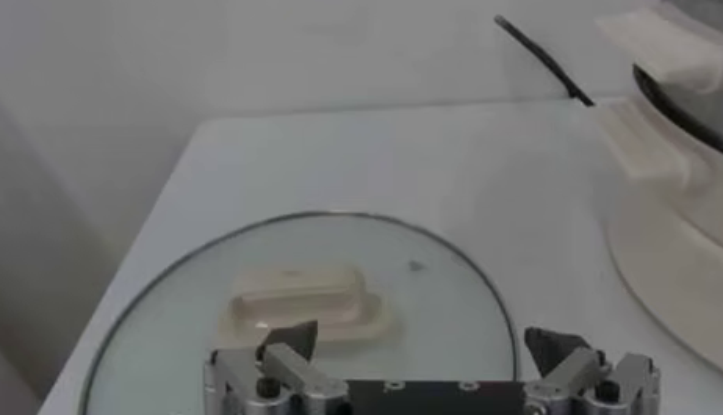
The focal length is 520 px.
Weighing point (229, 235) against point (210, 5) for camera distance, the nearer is point (229, 235).
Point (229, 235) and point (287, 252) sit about six centimetres from each other.
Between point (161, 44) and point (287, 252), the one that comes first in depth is point (287, 252).
